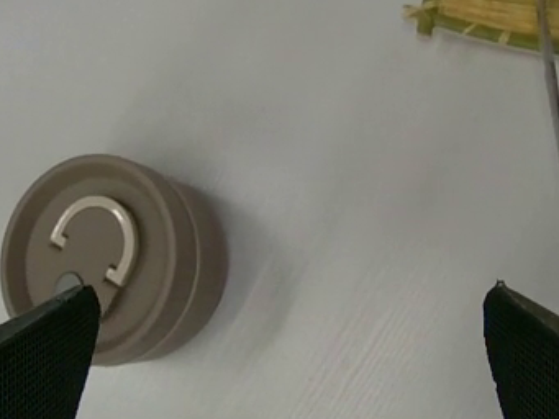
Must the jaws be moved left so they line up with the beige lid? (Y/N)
Y
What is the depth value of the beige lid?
34.6 cm
